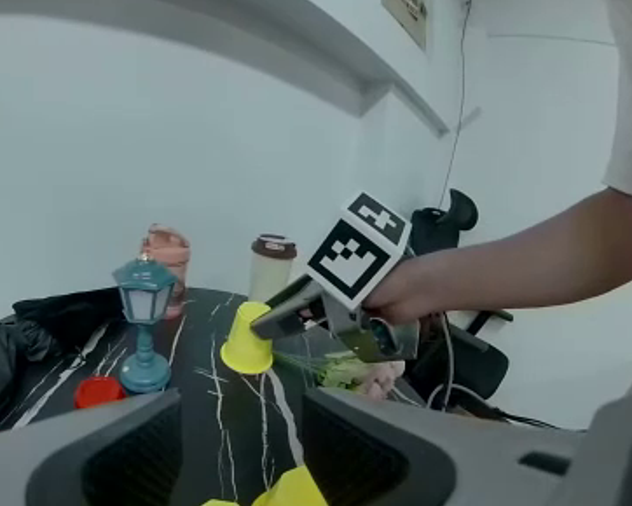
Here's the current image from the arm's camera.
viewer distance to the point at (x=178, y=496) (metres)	0.17
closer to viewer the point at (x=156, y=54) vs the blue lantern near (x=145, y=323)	blue lantern near (x=145, y=323)
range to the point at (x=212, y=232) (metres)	0.68
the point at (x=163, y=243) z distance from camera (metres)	0.43
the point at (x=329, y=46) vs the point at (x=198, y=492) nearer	point at (x=198, y=492)
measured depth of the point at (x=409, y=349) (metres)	0.27
